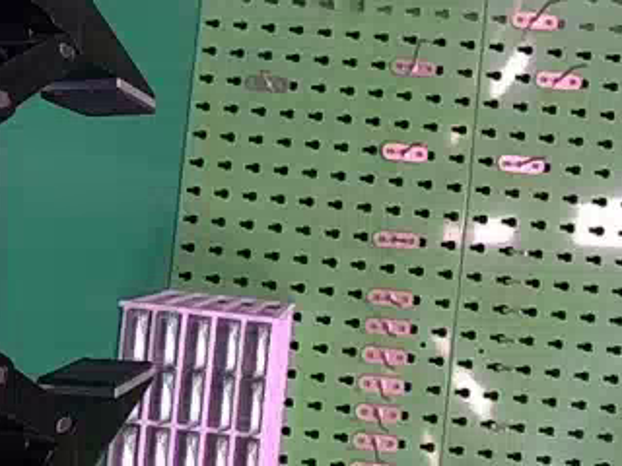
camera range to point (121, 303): 59 cm
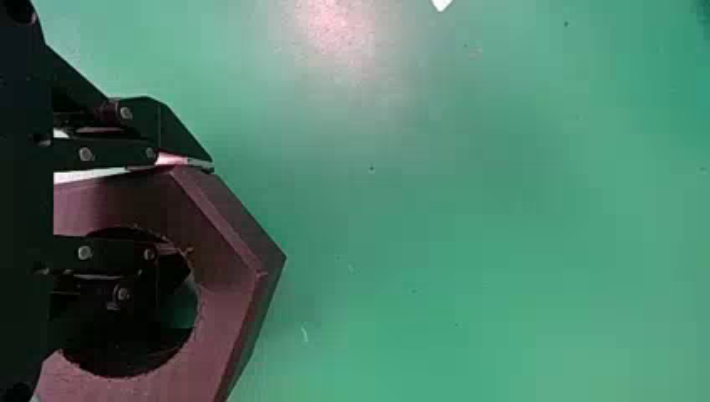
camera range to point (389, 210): 20 cm
